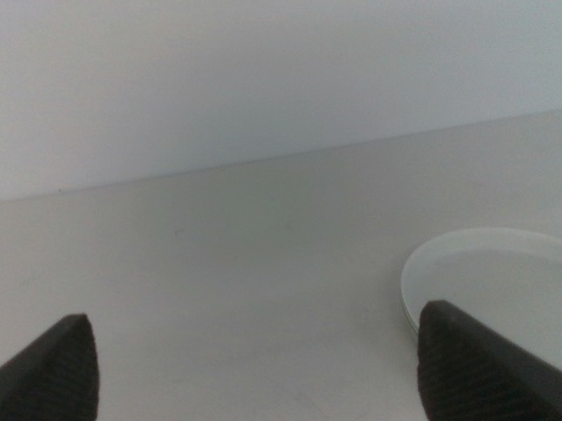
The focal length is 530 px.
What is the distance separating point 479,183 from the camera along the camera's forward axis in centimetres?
63.7

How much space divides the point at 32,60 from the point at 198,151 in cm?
20.2

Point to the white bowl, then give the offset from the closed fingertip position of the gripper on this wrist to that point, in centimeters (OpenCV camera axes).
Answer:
(526, 292), offset (21.8, 4.1, 36.4)

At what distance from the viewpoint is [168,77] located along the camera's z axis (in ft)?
1.880

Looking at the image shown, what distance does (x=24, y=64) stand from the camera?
0.522 m

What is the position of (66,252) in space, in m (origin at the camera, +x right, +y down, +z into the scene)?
(-0.210, 0.041, 0.506)

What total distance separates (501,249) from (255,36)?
0.337 meters

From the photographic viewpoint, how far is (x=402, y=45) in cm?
65.1

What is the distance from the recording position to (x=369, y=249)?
20.48 inches

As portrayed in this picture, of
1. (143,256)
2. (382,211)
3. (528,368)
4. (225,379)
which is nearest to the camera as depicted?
(528,368)

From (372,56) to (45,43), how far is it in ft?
1.208

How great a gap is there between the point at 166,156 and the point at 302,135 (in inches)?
6.72

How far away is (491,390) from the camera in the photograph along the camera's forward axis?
0.091 m

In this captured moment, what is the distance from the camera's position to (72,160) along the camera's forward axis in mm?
582

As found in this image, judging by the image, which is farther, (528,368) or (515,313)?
(515,313)

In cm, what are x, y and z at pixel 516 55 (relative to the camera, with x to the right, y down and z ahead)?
(30.5, -20.2, 71.5)

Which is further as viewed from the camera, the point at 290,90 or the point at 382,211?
the point at 290,90

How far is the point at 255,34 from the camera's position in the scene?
0.583 meters
